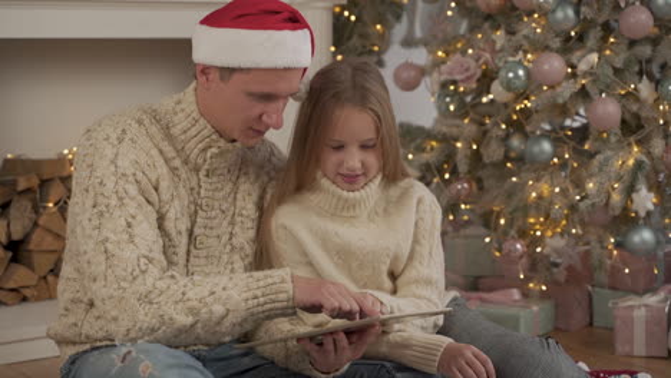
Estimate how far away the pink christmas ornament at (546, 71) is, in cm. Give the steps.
Edges: (530, 69), (567, 69)
Real size ≈ 9.9 cm
Apparent size = 567 − 530 = 37 px
Focal length ≈ 1700 px
Depth = focal length × real size ÷ apparent size = 1700 × 9.9 ÷ 37 = 454.9 cm
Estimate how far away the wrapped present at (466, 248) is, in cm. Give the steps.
Edges: (444, 250), (493, 250)
Real size ≈ 15.1 cm
Apparent size = 493 − 444 = 49 px
Depth = focal length × real size ÷ apparent size = 1700 × 15.1 ÷ 49 = 523.9 cm
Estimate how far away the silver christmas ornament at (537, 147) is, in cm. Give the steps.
Edges: (524, 149), (554, 149)
Real size ≈ 8.4 cm
Apparent size = 554 − 524 = 30 px
Depth = focal length × real size ÷ apparent size = 1700 × 8.4 ÷ 30 = 476.0 cm
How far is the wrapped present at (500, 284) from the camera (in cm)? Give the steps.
Edges: (476, 285), (522, 281)
Real size ≈ 13.8 cm
Apparent size = √((522 − 476)² + (285 − 281)²) = 46 px
Depth = focal length × real size ÷ apparent size = 1700 × 13.8 ÷ 46 = 510.0 cm
